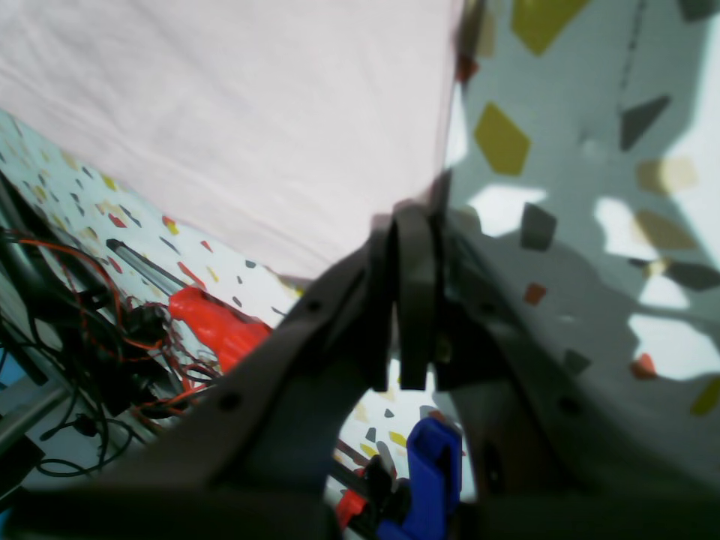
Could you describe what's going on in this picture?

A black gripper reaches over a pale, pinkish-white piece of fabric lying on a white surface speckled with coloured chips. A red-handled tool and a bright blue object lie nearby, and there is a tangle of black and orange-red wires on the left.

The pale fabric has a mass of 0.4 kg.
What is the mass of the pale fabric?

0.4 kg

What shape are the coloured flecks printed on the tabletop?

Irregular, angular polygons

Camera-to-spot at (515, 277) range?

3.9 in

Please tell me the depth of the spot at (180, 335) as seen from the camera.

11.8 in

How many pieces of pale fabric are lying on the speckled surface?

There is one piece of pale fabric.

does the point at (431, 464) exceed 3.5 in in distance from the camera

yes

